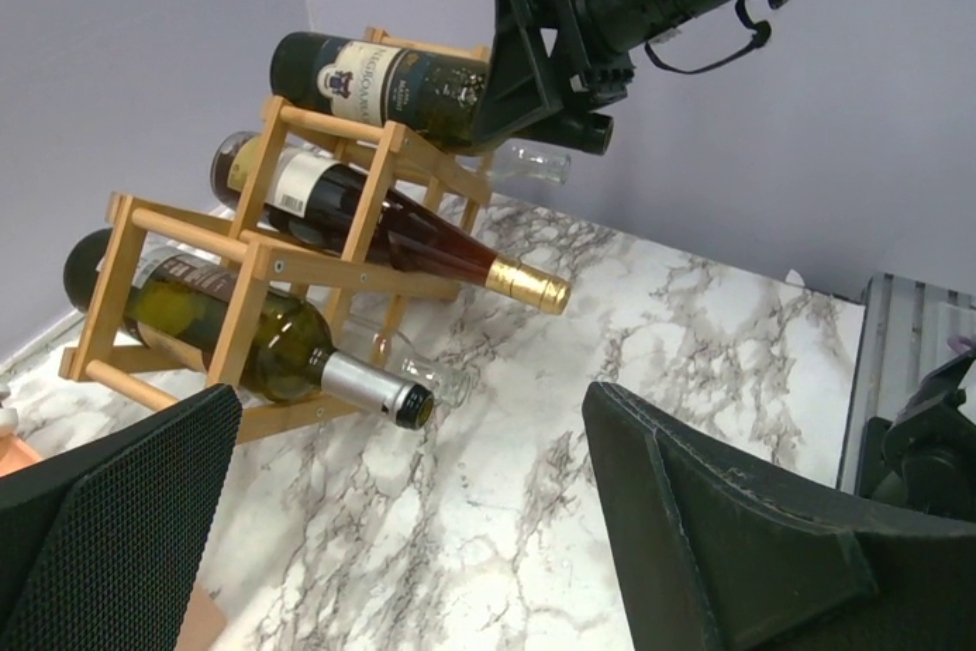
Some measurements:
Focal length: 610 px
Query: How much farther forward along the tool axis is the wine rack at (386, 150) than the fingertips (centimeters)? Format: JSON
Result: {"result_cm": 29.7}
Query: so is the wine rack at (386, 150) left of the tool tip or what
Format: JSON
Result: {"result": true}
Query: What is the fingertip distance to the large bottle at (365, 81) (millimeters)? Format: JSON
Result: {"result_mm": 400}
